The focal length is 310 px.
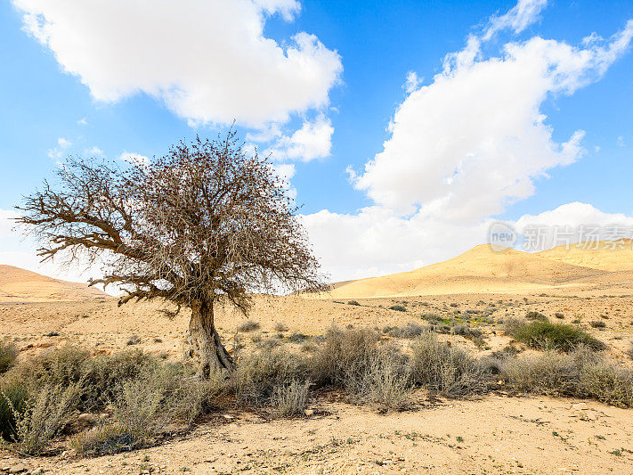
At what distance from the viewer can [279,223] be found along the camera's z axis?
25.4 ft

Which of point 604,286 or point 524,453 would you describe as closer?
point 524,453

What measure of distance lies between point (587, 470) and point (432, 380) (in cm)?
384

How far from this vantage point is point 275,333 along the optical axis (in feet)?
62.9

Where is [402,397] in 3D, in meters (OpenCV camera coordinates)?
(1.77, 3.28, 6.25)

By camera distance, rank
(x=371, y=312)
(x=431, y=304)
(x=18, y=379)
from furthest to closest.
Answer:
(x=431, y=304) → (x=371, y=312) → (x=18, y=379)

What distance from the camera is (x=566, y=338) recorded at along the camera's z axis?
11.4m

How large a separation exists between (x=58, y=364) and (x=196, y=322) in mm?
2944

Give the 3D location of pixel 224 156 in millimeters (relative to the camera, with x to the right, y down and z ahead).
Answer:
(-2309, -2041, 7984)

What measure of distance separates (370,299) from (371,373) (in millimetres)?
38715

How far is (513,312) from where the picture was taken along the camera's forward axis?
83.7 ft

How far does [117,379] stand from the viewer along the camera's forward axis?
7.54 m

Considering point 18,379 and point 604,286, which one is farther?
point 604,286

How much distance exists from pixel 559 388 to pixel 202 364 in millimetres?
8800

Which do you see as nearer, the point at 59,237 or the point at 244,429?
the point at 244,429

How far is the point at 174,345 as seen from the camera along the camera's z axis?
15.7 meters

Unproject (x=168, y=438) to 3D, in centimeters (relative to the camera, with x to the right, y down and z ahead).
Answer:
(-234, 321, 505)

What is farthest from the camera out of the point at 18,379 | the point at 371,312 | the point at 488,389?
the point at 371,312

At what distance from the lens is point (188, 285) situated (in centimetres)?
789

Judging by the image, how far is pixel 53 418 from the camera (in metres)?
4.76

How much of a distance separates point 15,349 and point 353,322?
16740 millimetres

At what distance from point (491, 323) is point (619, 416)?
1713 centimetres

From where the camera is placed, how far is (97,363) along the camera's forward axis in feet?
25.1
